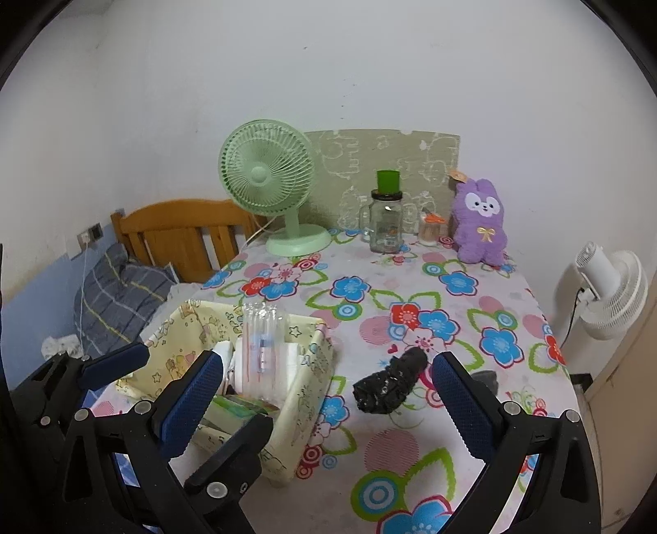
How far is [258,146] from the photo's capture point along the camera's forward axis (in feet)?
1.417

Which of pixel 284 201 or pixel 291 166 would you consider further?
pixel 284 201

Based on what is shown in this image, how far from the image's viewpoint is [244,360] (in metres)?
0.247

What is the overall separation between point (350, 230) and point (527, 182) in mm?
543

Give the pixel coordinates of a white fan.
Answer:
(608,283)

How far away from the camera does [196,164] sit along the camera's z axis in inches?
28.63

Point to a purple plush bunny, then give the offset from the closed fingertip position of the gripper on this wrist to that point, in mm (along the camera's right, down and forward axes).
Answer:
[483,222], offset (355, -172, 354)

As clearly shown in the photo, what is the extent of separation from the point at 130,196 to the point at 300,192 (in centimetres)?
98.9

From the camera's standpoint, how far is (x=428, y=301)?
0.420 m

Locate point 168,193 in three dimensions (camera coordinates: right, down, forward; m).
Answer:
(-0.627, -0.351, 0.821)

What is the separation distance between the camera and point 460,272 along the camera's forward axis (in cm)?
48.9

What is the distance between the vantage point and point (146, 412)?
0.062 meters

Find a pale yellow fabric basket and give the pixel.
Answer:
(306,394)

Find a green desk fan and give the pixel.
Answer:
(275, 181)

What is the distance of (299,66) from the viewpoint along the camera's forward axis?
49.0 cm

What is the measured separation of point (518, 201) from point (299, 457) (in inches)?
29.50

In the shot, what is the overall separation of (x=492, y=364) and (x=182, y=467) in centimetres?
41.8

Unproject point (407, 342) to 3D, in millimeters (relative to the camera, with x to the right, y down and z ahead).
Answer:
(117, 88, 346)

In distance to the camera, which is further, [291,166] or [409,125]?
[409,125]

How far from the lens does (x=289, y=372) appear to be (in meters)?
0.255

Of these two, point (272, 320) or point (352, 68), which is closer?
point (272, 320)
